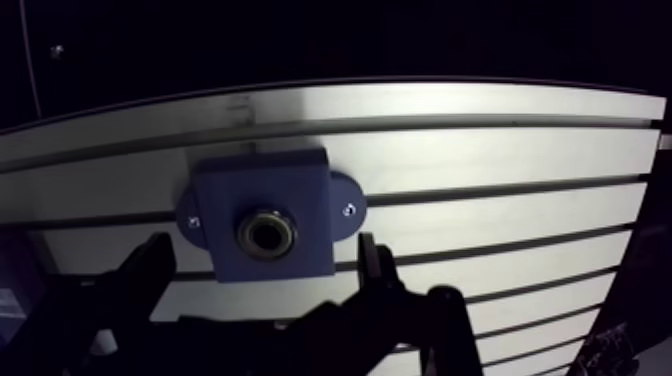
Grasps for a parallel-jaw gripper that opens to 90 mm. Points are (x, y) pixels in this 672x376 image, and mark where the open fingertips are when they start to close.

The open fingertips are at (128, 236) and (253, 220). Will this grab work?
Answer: No

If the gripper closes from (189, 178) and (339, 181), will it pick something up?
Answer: Yes

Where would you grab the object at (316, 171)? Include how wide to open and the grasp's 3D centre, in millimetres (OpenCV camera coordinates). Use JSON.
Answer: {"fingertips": [[197, 217], [342, 205]], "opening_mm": 90, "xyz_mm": [-39, 8, 231]}

